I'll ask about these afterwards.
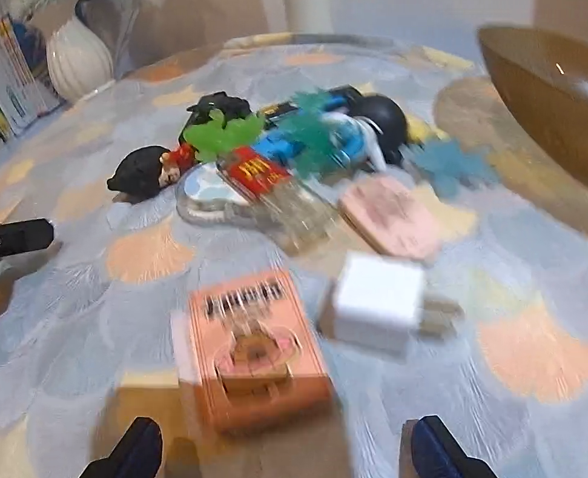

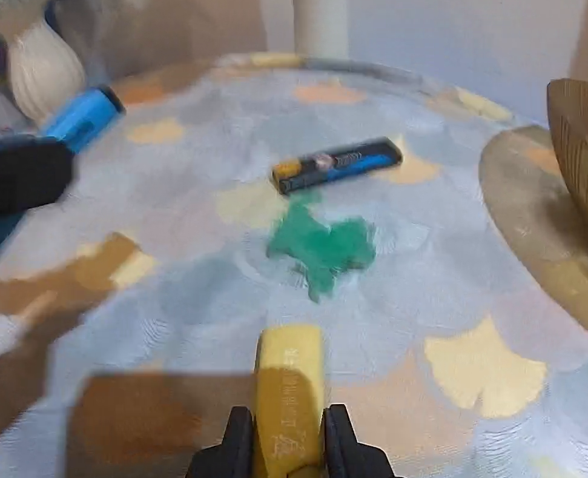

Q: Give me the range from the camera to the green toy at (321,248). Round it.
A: 7 in.
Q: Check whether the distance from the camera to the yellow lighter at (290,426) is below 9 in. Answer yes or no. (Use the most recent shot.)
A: Yes.
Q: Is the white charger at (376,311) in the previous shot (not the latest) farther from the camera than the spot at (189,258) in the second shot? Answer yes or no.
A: No.
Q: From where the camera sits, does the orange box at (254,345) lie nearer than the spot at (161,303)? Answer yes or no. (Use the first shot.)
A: Yes.
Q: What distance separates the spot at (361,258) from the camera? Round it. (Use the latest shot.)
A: 7 in.
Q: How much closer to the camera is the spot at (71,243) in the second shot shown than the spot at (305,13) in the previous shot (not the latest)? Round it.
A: 6 in.
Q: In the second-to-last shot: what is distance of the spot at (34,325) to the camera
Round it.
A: 6 in.
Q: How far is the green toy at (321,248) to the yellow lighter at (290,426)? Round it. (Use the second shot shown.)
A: 4 in.
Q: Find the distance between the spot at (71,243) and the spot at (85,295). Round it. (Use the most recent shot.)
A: 2 in.
